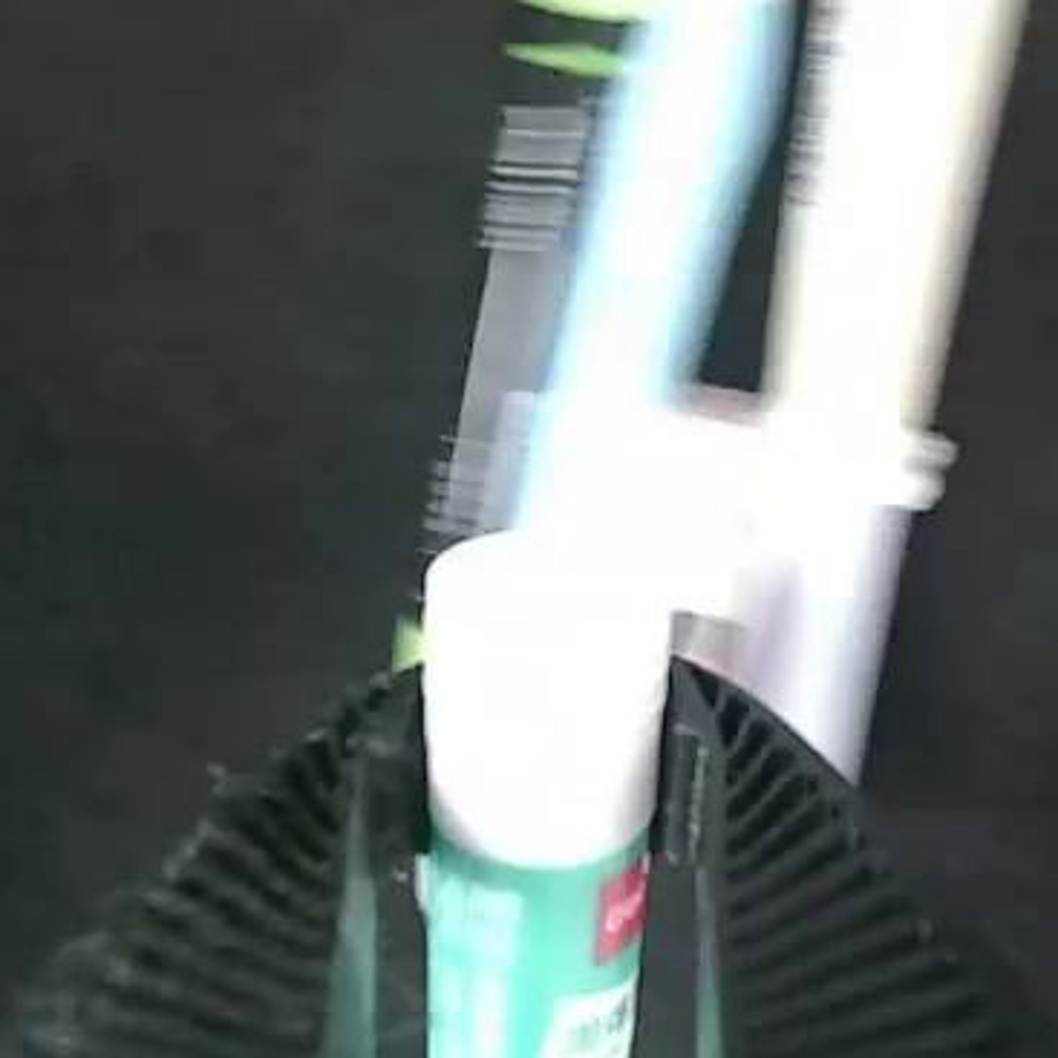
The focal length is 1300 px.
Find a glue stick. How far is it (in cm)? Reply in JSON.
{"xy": [543, 621], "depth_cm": 11.4}
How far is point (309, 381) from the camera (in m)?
0.160
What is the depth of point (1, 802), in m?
0.196
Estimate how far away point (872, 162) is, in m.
0.143
